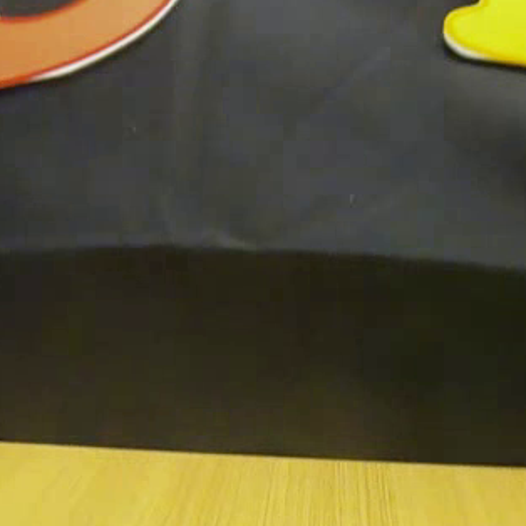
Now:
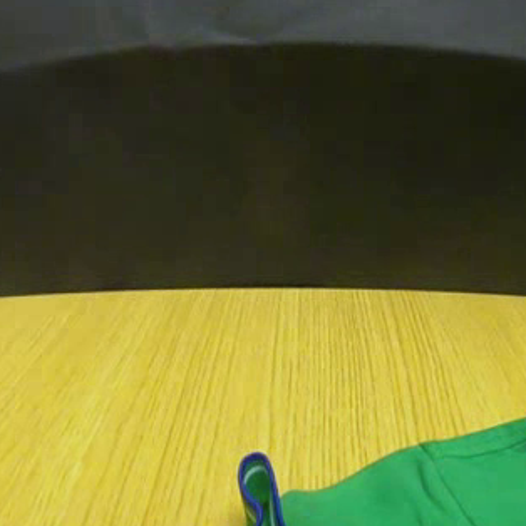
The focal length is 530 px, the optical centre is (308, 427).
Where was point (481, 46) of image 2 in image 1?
[453, 252]
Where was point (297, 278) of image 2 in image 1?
[287, 451]
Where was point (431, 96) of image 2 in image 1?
[405, 303]
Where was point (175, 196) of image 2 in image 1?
[187, 381]
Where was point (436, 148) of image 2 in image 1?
[407, 348]
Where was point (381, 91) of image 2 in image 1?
[362, 300]
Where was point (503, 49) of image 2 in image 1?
[473, 254]
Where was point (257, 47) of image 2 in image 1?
[258, 257]
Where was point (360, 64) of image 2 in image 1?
[346, 275]
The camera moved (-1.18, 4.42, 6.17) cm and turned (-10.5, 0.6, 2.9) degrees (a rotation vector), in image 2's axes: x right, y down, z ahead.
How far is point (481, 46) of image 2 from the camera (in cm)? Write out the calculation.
Same point in image 1: (453, 252)
Lens distortion: too large to triangulate
Estimated depth ~ 17.1 cm
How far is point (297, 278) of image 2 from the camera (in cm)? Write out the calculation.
Same point in image 1: (287, 451)
Lens distortion: too large to triangulate
Estimated depth ~ 26.3 cm
